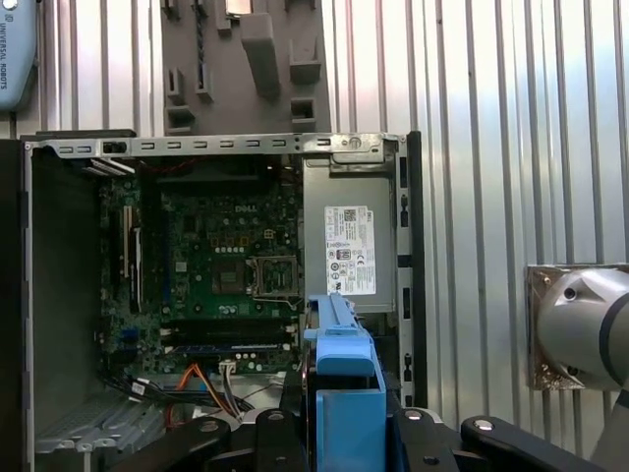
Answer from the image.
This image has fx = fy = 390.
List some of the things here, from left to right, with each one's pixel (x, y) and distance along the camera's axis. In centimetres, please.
1. green motherboard: [209, 272], 47.7 cm
2. gray plastic tool holder: [254, 66], 42.0 cm

